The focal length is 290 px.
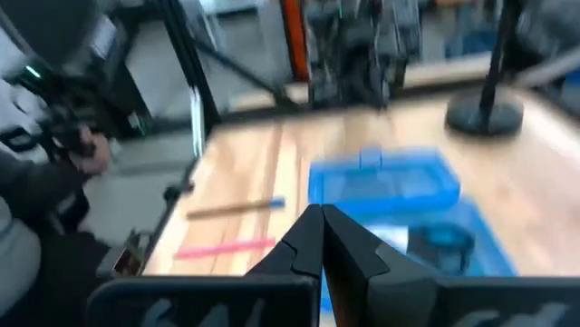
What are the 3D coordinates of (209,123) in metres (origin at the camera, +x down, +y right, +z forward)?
(-0.103, -0.201, 0.721)

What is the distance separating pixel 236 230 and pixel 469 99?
0.506 metres

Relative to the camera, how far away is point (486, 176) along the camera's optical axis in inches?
17.43

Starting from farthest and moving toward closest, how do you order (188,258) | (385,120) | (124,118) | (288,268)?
(124,118) > (385,120) > (188,258) > (288,268)

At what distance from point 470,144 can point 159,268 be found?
54.3 centimetres

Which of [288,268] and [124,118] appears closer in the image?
[288,268]

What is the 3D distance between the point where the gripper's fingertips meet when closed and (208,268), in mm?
345

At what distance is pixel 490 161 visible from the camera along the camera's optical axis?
46.7cm

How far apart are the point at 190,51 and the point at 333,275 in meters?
0.643

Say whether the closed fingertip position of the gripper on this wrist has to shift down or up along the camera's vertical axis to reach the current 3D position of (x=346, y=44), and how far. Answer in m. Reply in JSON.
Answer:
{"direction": "up", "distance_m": 0.214}

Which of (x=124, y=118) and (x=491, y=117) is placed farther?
(x=124, y=118)

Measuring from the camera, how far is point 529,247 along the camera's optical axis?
343 millimetres

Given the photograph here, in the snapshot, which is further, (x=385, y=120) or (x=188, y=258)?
(x=385, y=120)

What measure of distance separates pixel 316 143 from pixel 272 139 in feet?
0.339

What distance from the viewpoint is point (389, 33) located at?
47.4 centimetres

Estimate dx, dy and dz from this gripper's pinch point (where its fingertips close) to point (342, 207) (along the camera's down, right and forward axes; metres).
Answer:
(0.041, 0.060, 0.301)

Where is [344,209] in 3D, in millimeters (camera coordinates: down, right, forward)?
(61, 74, 406)

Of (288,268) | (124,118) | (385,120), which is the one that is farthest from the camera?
(124,118)

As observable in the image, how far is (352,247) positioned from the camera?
0.229 ft

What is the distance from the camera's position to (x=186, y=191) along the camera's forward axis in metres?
0.549

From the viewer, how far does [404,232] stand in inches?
14.92

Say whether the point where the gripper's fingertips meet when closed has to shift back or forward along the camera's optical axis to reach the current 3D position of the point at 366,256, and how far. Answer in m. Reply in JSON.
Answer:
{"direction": "back", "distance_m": 0.044}

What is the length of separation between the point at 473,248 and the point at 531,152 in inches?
9.41

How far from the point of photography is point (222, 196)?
0.521 meters

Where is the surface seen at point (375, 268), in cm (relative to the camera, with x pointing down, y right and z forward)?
(2.1, 1.7, 6.0)

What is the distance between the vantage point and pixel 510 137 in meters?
0.503

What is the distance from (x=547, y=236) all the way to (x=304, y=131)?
0.438m
